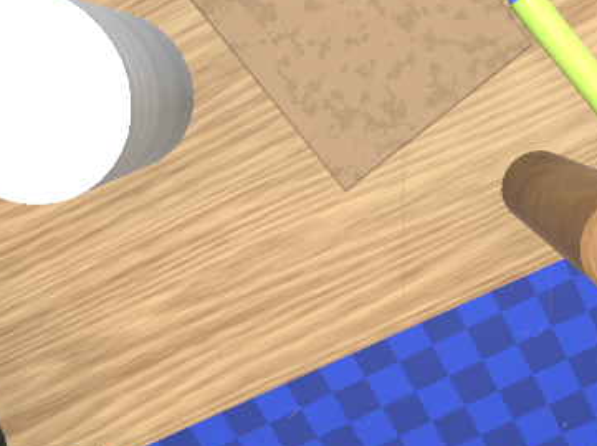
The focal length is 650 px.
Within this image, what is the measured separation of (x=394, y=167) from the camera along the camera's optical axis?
8.60 inches

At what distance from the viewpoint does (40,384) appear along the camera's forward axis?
0.25 metres

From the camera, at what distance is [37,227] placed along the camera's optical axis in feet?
0.77

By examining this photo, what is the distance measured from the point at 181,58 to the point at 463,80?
0.09m

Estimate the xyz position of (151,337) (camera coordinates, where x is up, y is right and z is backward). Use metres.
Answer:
(-0.042, -0.053, -0.239)

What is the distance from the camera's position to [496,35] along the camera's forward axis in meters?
0.18

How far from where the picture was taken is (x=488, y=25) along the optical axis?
178 mm

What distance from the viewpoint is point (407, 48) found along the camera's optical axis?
18.2cm

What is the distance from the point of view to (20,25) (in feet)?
0.52

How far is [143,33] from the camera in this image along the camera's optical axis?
0.19 metres

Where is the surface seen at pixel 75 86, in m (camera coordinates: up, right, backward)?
(0.032, -0.053, -0.159)

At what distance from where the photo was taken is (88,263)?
0.23 metres

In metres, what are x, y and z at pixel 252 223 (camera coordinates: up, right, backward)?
(0.000, -0.016, -0.227)
